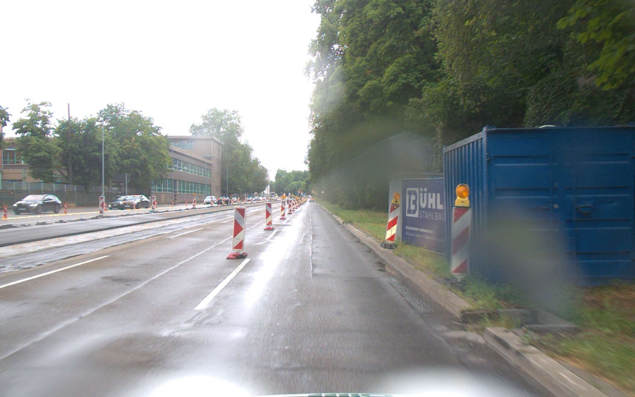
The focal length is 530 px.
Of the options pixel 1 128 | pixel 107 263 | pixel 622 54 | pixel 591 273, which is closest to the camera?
pixel 591 273

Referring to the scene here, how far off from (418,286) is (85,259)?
7763mm

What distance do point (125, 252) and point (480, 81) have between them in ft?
40.1

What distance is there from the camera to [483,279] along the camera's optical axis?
27.0 feet

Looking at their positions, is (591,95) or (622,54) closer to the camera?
(622,54)

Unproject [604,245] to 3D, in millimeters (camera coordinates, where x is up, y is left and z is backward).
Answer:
(-744, -4341, -8226)

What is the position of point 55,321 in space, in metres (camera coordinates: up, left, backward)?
(-1.48, 3.30, -6.59)

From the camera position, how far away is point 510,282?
8.11 meters

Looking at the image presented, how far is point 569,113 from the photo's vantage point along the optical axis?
12.6 m

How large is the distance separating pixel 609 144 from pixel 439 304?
351cm

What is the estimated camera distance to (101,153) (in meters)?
64.3

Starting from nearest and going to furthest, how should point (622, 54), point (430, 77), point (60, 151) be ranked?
point (622, 54) < point (430, 77) < point (60, 151)

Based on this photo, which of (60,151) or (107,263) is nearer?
(107,263)

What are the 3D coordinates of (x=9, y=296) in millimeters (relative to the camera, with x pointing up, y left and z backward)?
(-1427, 4640, -7921)

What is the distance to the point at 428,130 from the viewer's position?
1046 inches

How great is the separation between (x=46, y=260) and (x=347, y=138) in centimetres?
4324

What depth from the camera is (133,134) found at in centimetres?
7748

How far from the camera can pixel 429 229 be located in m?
13.9

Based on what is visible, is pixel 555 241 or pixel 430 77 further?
pixel 430 77

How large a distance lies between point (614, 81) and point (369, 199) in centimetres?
3204

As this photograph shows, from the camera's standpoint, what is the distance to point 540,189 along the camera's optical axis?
826 cm

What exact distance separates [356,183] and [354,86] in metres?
17.4

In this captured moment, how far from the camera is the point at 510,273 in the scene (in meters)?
8.20
